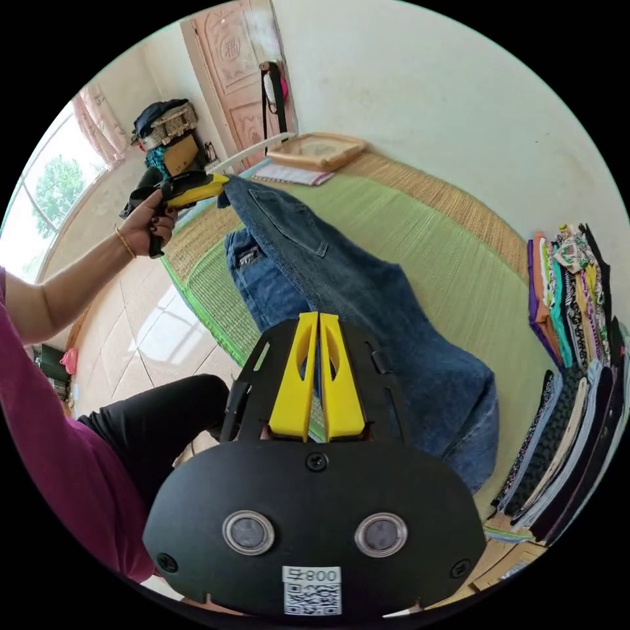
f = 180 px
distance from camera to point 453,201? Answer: Around 532 mm.
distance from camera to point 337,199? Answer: Around 542 mm.
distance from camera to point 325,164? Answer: Around 591 mm.
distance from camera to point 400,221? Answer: Around 487 mm.
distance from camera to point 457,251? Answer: Around 439 mm.
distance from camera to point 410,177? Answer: Around 594 mm.
